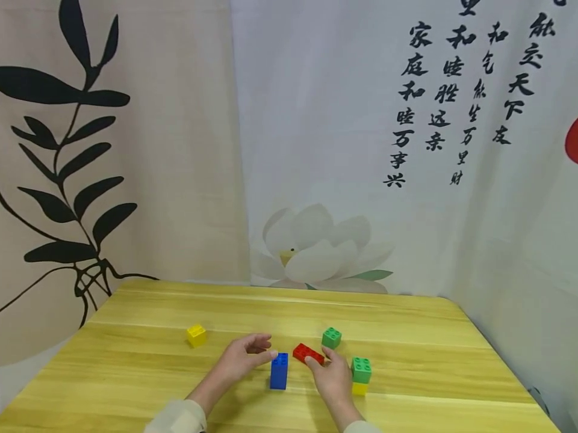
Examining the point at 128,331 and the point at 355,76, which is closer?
the point at 355,76

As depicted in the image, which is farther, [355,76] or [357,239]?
[357,239]

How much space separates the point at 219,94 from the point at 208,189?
0.241 meters

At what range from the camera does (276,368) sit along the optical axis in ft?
1.784

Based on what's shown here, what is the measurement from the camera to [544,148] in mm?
596

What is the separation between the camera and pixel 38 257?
22.04 inches

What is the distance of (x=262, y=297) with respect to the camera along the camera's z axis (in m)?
0.822

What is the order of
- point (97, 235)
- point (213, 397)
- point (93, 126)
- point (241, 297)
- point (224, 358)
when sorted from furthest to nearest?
point (241, 297) > point (97, 235) > point (93, 126) > point (224, 358) > point (213, 397)

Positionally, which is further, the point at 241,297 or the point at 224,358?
the point at 241,297

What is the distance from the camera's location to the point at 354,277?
86.0 cm

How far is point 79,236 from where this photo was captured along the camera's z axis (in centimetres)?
62.9

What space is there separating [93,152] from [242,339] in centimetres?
56.4

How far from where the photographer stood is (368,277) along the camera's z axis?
86.2cm

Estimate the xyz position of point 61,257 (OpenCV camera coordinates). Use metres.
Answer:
(-0.486, 0.097, 0.596)

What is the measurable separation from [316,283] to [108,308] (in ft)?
1.864

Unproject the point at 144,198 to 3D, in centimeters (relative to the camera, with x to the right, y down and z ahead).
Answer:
(-36.8, -5.1, 72.2)

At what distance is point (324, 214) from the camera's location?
0.755 meters

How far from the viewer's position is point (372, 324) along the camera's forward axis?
0.754 meters

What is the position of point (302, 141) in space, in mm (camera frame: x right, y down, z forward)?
(30, -190, 663)

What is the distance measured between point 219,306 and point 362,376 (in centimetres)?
39.7

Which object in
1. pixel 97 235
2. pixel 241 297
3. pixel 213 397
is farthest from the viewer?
pixel 241 297

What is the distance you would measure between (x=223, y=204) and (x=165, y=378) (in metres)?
0.437

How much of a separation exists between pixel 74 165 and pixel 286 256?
565mm
